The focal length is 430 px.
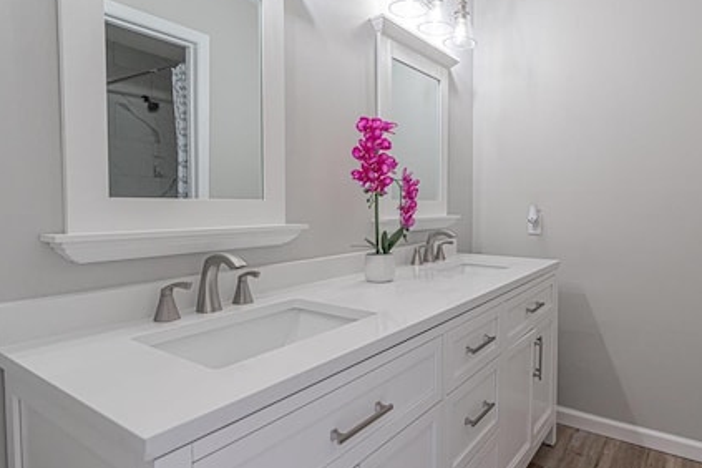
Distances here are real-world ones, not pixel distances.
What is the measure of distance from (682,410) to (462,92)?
187 cm

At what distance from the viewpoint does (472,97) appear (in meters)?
2.34

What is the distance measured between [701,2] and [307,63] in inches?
66.7

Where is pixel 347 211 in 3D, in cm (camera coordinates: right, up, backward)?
(0, 8, -158)

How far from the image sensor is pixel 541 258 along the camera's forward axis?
84.0 inches

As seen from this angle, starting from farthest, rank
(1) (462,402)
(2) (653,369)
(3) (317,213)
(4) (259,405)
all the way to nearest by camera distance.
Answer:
(2) (653,369)
(3) (317,213)
(1) (462,402)
(4) (259,405)

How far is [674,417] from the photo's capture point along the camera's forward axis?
177cm

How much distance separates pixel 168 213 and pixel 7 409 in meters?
0.46

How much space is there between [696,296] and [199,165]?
6.59ft

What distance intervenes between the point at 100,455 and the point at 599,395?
6.89ft

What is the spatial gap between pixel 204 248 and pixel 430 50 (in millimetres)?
1333

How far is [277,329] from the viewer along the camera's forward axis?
1205mm

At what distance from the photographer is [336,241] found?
5.07ft

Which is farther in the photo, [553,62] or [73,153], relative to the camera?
[553,62]

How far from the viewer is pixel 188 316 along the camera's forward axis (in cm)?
110

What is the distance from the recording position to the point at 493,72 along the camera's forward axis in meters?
2.26

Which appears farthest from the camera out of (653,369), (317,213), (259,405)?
(653,369)

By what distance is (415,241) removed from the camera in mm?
1956

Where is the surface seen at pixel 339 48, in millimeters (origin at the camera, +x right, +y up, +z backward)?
(-29, 651, -1522)

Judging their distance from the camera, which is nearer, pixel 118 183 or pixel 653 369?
pixel 118 183

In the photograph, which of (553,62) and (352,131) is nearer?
(352,131)

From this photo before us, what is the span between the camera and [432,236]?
1.95 metres

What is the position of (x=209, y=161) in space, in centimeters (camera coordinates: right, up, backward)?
(-35, 19, -119)
